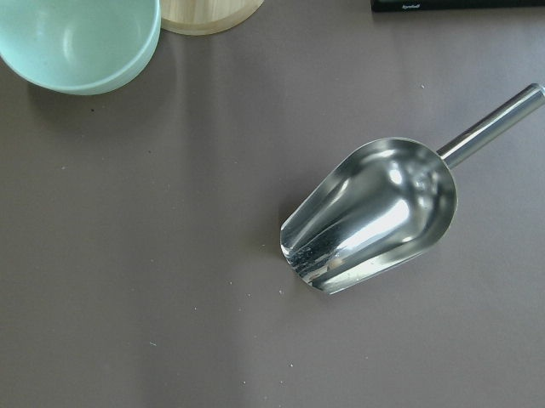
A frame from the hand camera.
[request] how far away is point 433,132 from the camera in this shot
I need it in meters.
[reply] about 0.354 meters
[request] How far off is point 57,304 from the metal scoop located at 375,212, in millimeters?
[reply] about 284 millimeters
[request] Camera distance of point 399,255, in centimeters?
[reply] about 32.3 centimeters
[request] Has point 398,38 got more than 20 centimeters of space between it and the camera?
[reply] yep
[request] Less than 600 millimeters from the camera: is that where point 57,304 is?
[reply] yep
